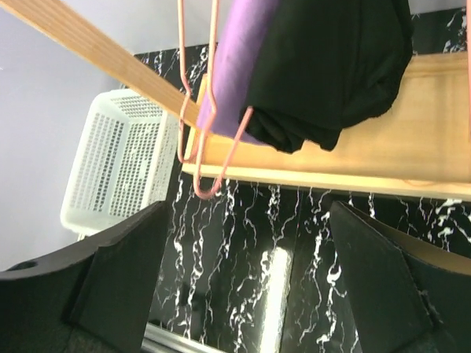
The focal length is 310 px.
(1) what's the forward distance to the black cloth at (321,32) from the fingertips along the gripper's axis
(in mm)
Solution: 241
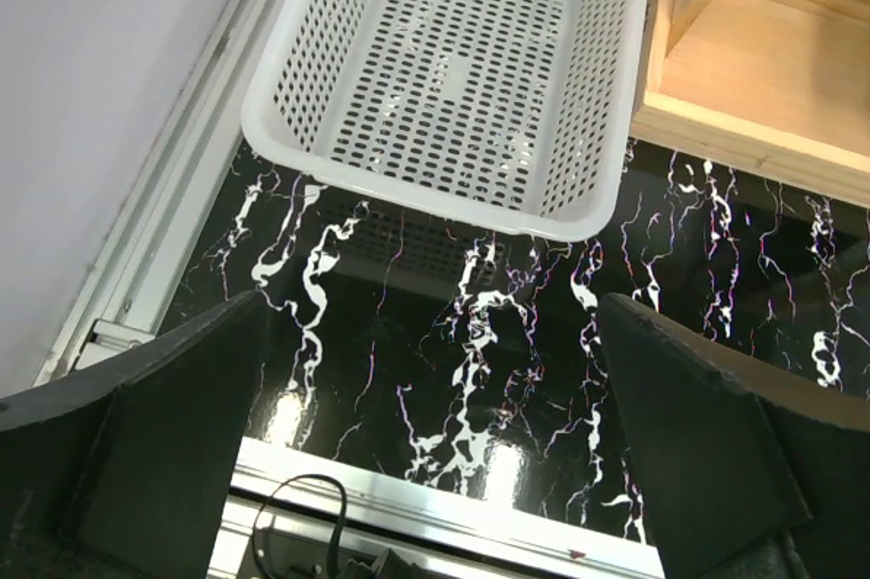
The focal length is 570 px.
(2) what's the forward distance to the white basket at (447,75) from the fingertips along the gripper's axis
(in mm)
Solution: 377
